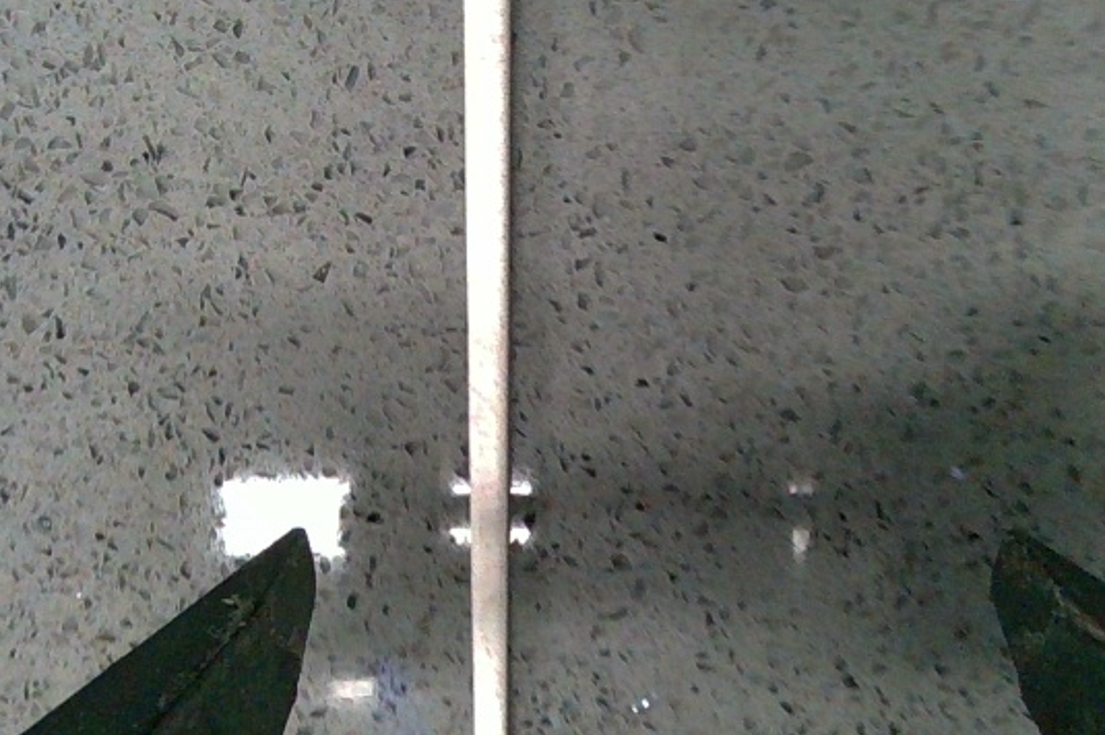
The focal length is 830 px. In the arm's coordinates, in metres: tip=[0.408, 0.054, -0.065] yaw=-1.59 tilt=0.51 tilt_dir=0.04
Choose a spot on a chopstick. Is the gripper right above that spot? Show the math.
Chopstick: at (486, 275)
Going straight down, the gripper lands at: (625, 499)
Error right in the picture: about -0.023 m
Error up in the picture: about 0.036 m
Picture right, in the arm's axes = (cos(yaw), sin(yaw)) = (cos(-1.59), sin(-1.59)) = (-0.019, -1.000)
Picture up, in the arm's axes = (-sin(yaw), cos(yaw)) = (1.000, -0.019)
Move = error right * picture right + error up * picture up = -0.023 * (-0.019, -1.000) + 0.036 * (1.000, -0.019) = (0.036, 0.022) m
Goal = tip + move = (0.408, 0.054) + (0.036, 0.022) = (0.444, 0.076) m
Distance to move = sqrt(0.036^2 + 0.022^2) = 0.042 m
Lined up (within 0.02 m)? 0.042 >= 0.02, so no
